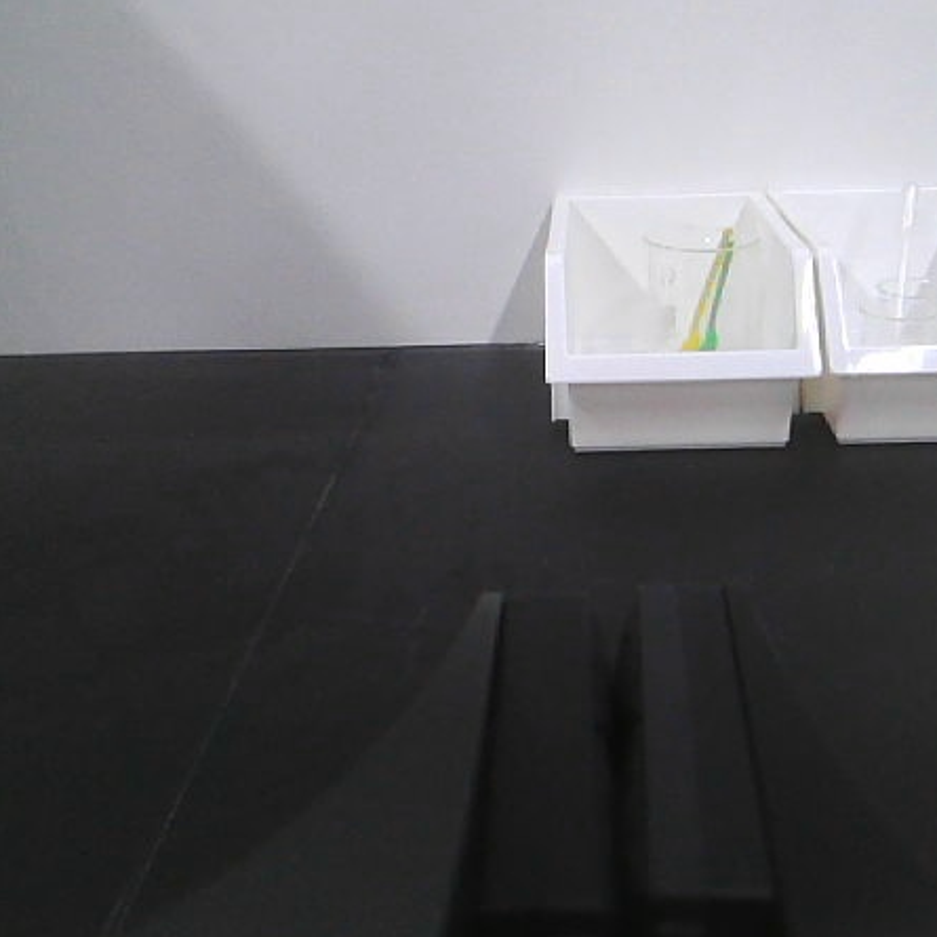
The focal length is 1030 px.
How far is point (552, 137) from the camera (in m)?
0.755
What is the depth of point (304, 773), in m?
0.373
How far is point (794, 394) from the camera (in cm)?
59.9
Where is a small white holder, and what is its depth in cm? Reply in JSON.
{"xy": [628, 388], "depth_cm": 59.4}
